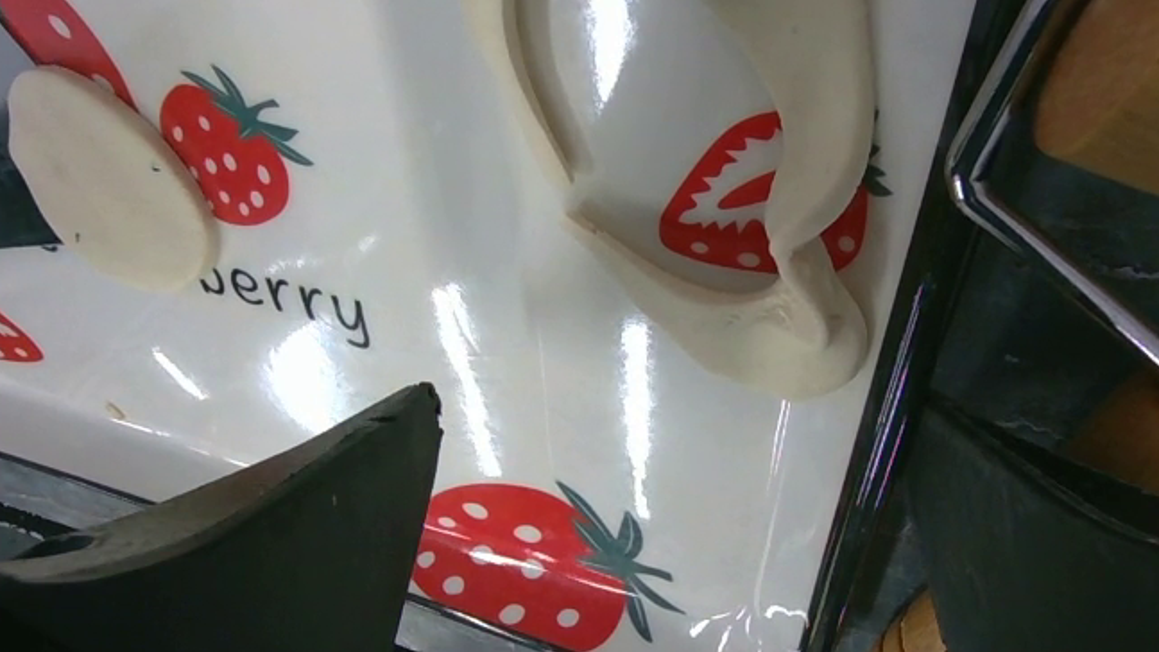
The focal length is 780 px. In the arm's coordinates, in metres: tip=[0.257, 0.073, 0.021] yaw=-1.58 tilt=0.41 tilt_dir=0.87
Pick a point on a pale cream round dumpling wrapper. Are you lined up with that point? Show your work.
Pale cream round dumpling wrapper: pixel (103, 172)
Where the gripper would land: (686, 358)
Gap right in the image ≈ -0.143 m
Gap up in the image ≈ 0.023 m
Image right, in the arm's axes = (cos(yaw), sin(yaw)) = (cos(-1.58), sin(-1.58)) = (-0.009, -1.000)
Image up, in the arm's axes = (-sin(yaw), cos(yaw)) = (1.000, -0.009)
Move = gap right · image right + gap up · image up = -0.143 · (-0.009, -1.000) + 0.023 · (1.000, -0.009) = (0.024, 0.143) m
New position = tip + move = (0.257, 0.073) + (0.024, 0.143) = (0.281, 0.216) m
Length of the move = √(0.024² + 0.143²) = 0.145 m
Lined up (within 0.02 m)? 0.145 ≥ 0.02, so no
